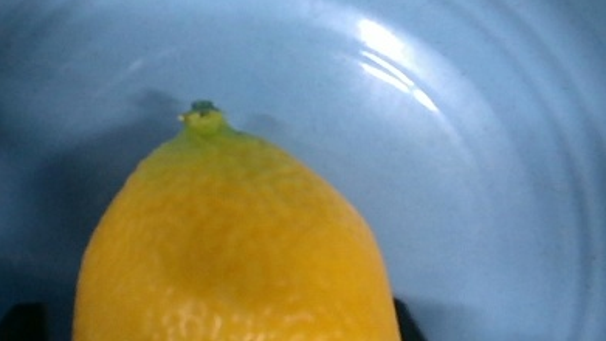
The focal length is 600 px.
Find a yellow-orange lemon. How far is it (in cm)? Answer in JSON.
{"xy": [239, 250], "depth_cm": 8.8}
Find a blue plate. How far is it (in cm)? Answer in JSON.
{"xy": [402, 0], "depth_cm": 12.8}
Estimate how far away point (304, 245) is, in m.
0.091
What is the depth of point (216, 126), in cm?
10.8
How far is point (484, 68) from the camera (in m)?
0.128
